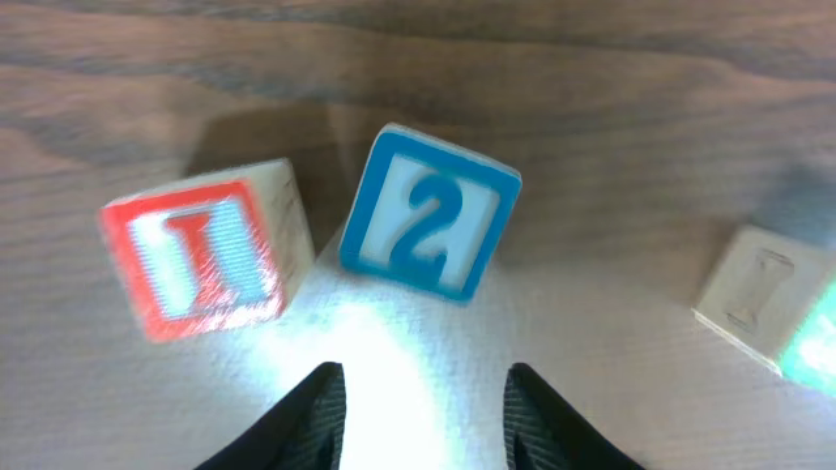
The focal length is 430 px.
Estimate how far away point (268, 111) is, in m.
0.106
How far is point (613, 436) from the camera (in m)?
0.139
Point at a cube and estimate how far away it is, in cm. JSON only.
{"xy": [207, 236], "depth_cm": 8.3}
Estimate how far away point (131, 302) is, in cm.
11.8
